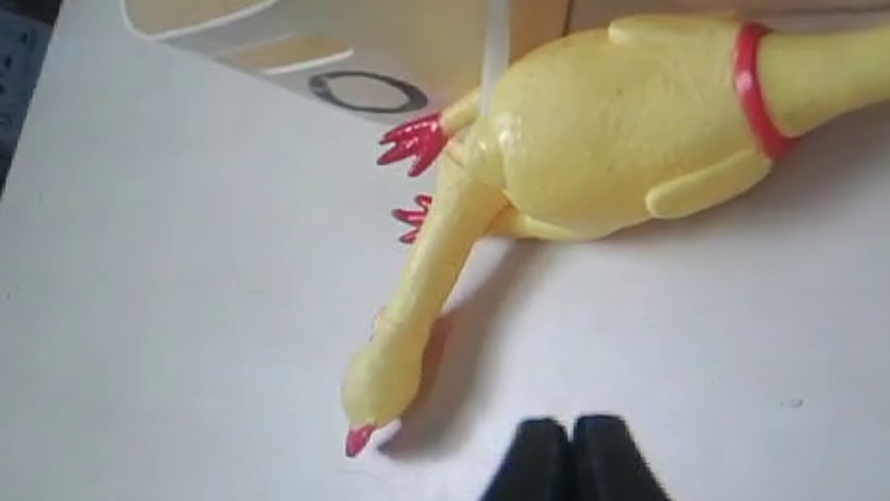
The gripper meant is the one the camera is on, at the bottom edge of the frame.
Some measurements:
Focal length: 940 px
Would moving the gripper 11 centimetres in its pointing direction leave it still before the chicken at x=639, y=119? Yes.
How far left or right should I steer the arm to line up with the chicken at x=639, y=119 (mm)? 30 millimetres right.
